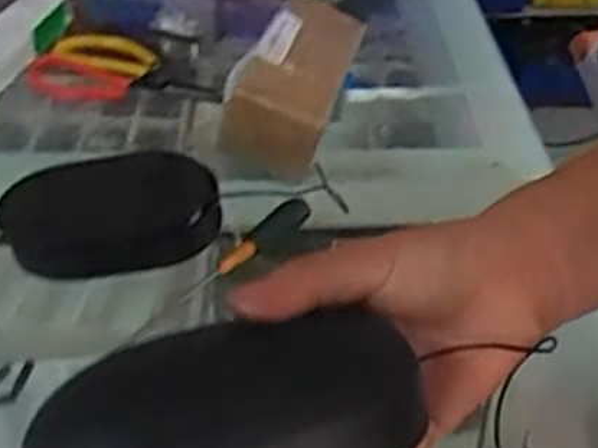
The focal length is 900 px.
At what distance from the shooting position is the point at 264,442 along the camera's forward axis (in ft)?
0.800

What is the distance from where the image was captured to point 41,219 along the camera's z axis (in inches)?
19.52

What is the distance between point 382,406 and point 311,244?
1.069ft

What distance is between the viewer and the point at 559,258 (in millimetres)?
318

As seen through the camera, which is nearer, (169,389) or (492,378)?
(169,389)

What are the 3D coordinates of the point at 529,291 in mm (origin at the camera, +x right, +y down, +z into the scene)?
(82, 24, 313)

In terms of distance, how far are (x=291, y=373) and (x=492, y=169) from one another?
389mm

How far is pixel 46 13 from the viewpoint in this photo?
2.450 feet

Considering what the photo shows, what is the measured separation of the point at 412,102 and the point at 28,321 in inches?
15.54

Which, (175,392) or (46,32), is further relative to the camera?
(46,32)

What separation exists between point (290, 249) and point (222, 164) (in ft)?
0.228

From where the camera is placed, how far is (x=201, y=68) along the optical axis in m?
0.970

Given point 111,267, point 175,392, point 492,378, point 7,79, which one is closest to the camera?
point 175,392

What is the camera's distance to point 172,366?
0.283m

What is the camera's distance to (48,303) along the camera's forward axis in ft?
2.195

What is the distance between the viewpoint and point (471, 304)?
12.05 inches

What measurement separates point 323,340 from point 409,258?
4.1 centimetres

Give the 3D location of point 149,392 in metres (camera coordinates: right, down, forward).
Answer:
(-0.045, 0.051, 0.276)

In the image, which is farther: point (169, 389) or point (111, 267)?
point (111, 267)

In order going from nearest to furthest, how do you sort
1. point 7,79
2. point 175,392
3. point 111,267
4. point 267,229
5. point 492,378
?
point 175,392 → point 492,378 → point 111,267 → point 267,229 → point 7,79

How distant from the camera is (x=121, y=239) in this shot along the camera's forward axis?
19.16 inches

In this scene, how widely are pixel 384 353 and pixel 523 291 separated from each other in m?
0.068

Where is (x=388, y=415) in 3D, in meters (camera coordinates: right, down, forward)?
(0.025, 0.054, 0.254)
